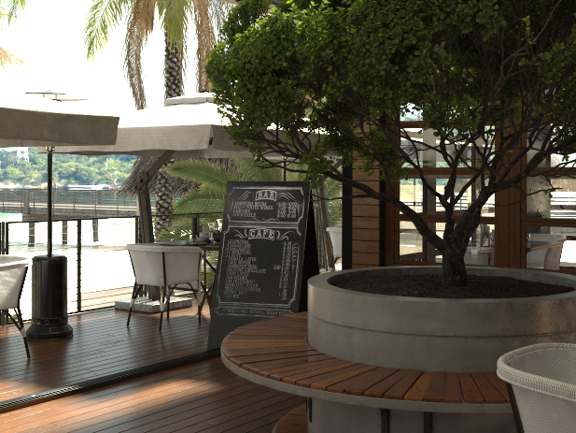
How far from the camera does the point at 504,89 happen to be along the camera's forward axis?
5011 mm

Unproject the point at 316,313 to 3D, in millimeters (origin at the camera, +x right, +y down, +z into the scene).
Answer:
(154, 506, 4351)

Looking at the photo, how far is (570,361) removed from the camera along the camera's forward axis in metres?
3.15

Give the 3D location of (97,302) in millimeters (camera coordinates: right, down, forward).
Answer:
(-5232, 2359, 23449)

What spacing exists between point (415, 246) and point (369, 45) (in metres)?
4.90

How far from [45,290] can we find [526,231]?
4261 millimetres

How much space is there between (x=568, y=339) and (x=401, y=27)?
178cm

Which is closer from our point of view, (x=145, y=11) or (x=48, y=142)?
(x=48, y=142)

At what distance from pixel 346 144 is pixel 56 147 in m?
3.86

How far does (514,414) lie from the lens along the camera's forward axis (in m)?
2.81

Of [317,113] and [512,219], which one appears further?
[512,219]

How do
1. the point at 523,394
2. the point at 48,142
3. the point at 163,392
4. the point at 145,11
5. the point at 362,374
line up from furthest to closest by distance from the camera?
the point at 145,11 > the point at 48,142 > the point at 163,392 > the point at 362,374 > the point at 523,394

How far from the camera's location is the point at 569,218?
700 cm

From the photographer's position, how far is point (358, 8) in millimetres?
3305

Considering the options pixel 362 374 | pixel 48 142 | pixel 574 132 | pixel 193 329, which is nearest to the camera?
pixel 362 374

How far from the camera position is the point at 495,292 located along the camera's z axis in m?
4.27

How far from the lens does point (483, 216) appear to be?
748 cm

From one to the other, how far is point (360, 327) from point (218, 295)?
10.2 ft

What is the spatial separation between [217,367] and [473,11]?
12.8 feet

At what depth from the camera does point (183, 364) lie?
6.38 m

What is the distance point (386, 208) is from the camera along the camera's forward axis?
8098 millimetres

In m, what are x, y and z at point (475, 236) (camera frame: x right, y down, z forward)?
(1.73, 0.18, 7.55)

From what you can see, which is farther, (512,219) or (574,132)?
(512,219)
